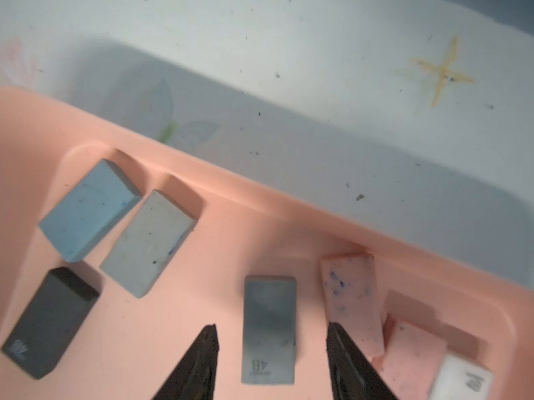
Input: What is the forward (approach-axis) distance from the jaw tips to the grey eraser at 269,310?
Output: 1.5 cm.
